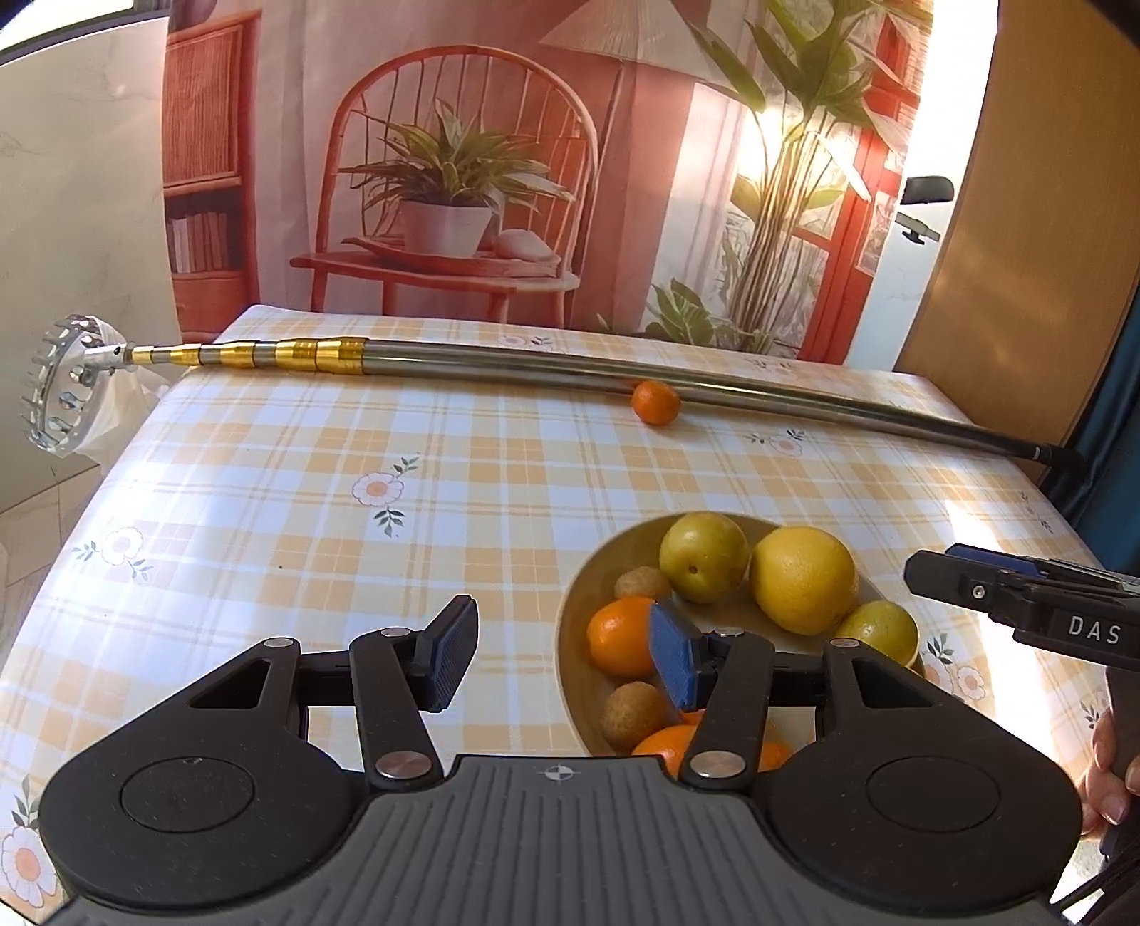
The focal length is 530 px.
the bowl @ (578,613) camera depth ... 22.7 cm
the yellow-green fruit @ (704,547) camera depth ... 24.6 cm
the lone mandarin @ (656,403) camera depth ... 39.2 cm
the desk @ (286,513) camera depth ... 27.8 cm
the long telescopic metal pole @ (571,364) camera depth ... 41.6 cm
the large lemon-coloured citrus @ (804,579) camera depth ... 23.2 cm
